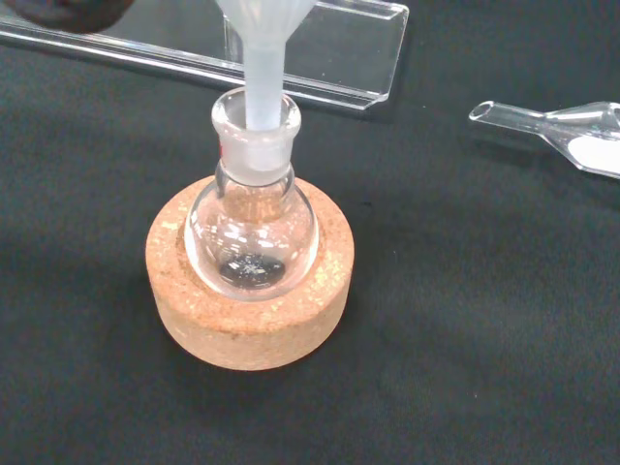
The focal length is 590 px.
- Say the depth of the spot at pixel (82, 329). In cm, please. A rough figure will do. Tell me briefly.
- From where the picture was taken, the spot at pixel (82, 329) is about 23 centimeters away.
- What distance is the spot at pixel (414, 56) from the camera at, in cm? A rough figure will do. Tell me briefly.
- Along the camera's viewing axis, the spot at pixel (414, 56) is 36 centimeters out.
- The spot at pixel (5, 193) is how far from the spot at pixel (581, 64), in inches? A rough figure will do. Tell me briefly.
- From the spot at pixel (581, 64) to the spot at pixel (5, 193) it is 13 inches.
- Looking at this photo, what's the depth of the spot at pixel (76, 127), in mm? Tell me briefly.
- From where the picture was taken, the spot at pixel (76, 127) is about 295 millimeters away.
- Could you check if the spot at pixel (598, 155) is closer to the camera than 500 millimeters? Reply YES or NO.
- YES.
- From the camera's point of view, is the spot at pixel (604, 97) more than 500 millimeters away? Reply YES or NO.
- NO.
